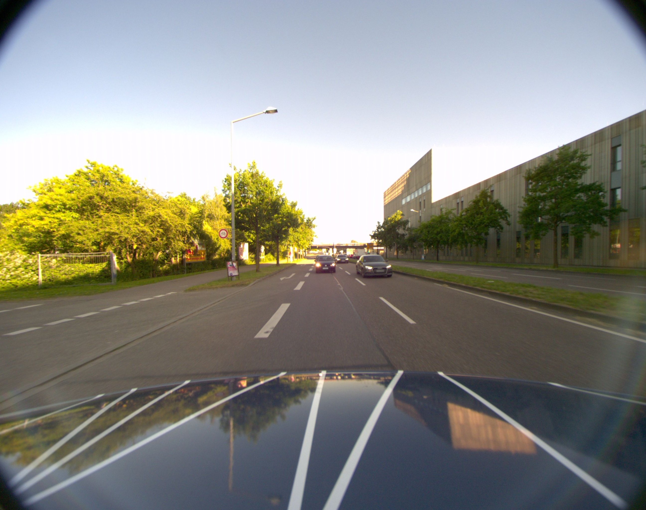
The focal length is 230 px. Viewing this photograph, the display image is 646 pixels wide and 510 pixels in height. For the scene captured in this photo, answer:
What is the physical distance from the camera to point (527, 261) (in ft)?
99.2

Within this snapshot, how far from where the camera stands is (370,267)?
1457cm

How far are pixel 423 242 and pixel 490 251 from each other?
14488 millimetres

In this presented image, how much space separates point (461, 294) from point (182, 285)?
13873 millimetres

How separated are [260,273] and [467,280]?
48.4 feet

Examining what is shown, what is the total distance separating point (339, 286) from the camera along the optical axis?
453 inches

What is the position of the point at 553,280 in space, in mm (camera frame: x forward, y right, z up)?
(12217, 12373, -1245)

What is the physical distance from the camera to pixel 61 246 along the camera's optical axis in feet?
52.2

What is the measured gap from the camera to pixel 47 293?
10.5m

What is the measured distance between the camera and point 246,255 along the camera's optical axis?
38682mm

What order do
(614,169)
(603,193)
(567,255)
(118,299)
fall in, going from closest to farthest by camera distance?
(118,299) < (603,193) < (614,169) < (567,255)

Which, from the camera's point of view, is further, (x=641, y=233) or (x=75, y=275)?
(x=641, y=233)

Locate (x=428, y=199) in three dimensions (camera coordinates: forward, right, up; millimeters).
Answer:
(57184, 26149, 14729)

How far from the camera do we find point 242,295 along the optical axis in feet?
32.1

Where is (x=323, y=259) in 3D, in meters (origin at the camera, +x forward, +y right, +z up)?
(20.16, -0.07, -0.19)

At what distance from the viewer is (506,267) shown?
23443 millimetres

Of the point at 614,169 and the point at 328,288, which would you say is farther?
the point at 614,169

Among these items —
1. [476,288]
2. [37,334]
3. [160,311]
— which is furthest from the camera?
[476,288]

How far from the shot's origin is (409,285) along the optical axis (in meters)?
10.8

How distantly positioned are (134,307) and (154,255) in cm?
1399

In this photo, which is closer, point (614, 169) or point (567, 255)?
point (614, 169)

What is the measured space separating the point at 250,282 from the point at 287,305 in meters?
6.48

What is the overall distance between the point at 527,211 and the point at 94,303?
31.1 metres
